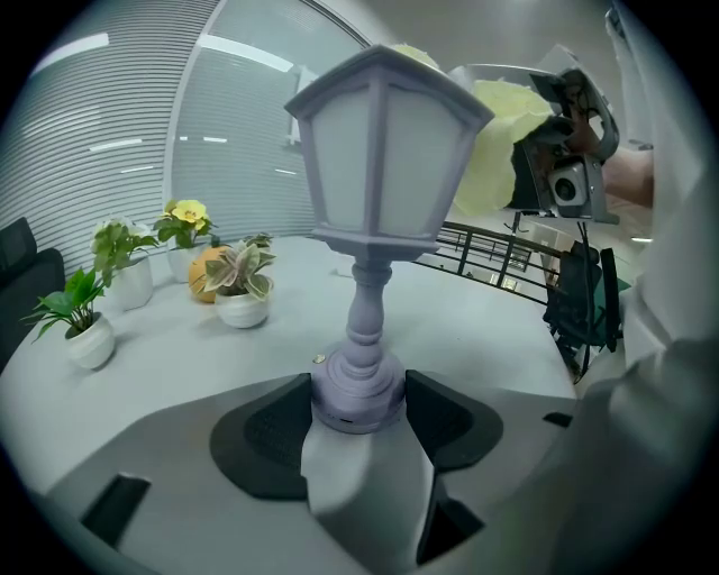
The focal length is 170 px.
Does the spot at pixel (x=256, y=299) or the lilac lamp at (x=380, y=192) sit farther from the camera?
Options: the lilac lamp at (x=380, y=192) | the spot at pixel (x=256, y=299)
the spot at pixel (x=256, y=299)
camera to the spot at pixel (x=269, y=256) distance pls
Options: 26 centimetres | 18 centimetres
18 centimetres
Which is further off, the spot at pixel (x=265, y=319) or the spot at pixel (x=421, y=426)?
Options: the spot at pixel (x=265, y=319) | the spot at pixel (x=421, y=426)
the spot at pixel (x=265, y=319)
